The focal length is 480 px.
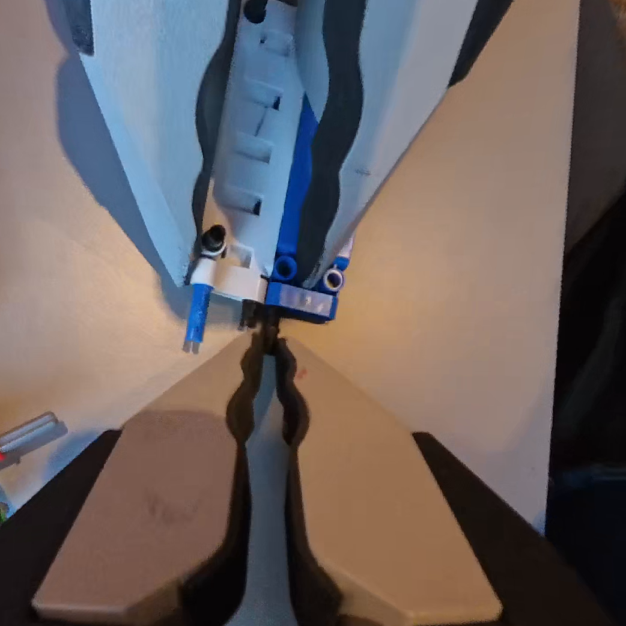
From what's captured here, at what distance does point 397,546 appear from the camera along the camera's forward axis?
69mm

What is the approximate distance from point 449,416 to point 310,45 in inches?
4.89

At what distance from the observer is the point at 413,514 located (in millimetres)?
76

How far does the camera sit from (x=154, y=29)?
0.09 metres

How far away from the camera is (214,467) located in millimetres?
82

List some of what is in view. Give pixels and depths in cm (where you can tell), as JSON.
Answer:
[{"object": "small black pin", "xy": [264, 322]}, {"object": "blue axle pin", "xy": [196, 318], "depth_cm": 13.5}, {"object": "blue beam", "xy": [303, 300], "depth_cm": 15.2}]

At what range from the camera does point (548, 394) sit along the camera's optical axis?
190 millimetres

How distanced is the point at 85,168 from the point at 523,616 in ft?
0.49

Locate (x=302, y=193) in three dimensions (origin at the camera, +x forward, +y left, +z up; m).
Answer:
(0.155, 0.005, 0.035)

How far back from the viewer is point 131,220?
0.479 feet

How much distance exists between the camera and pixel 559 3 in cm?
20.6

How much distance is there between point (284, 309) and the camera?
0.504 feet

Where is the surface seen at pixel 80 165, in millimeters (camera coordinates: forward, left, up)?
(143, 68, 42)
